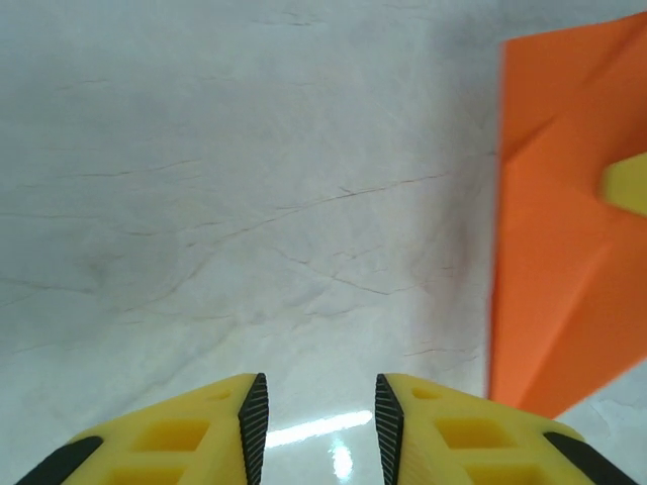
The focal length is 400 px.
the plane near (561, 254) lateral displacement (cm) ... right by 10
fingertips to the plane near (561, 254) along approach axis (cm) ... 8
